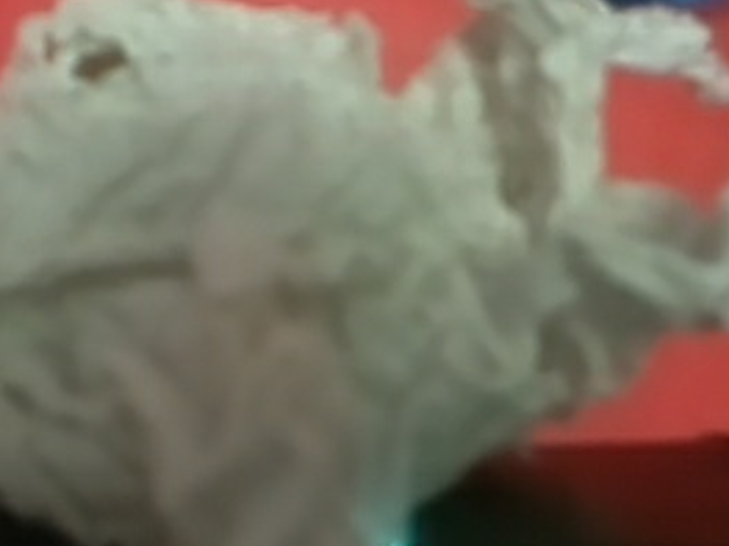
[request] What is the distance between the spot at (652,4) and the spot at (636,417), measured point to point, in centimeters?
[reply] approximately 5 cm
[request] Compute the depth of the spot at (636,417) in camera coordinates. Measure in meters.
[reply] approximately 0.12 m
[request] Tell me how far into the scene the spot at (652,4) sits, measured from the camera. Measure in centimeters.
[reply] approximately 11 cm
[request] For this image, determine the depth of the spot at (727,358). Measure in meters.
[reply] approximately 0.13 m
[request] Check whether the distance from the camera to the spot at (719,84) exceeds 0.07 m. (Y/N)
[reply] Y
